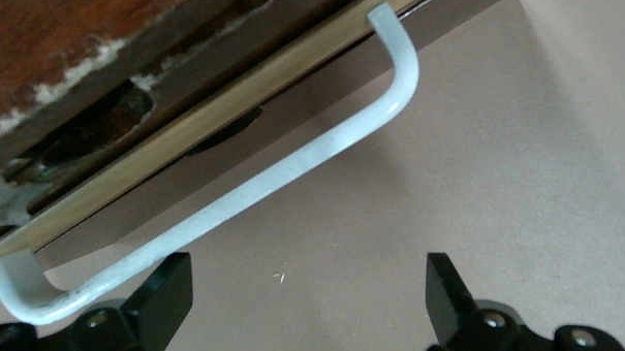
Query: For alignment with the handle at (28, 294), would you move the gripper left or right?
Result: The handle at (28, 294)? left.
